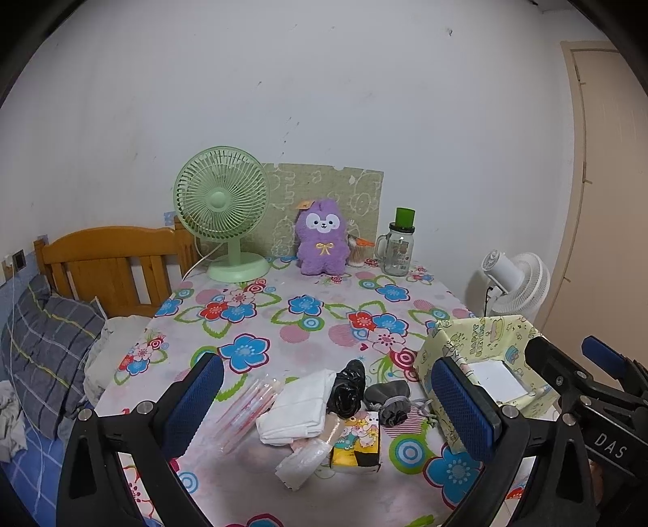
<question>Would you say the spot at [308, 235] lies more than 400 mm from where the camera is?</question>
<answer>yep</answer>
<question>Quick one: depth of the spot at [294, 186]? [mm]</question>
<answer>approximately 688 mm</answer>
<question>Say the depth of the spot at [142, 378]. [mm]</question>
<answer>approximately 283 mm</answer>
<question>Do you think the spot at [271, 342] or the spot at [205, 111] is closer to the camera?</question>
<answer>the spot at [271, 342]</answer>
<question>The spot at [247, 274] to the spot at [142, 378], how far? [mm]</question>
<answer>approximately 374 mm</answer>
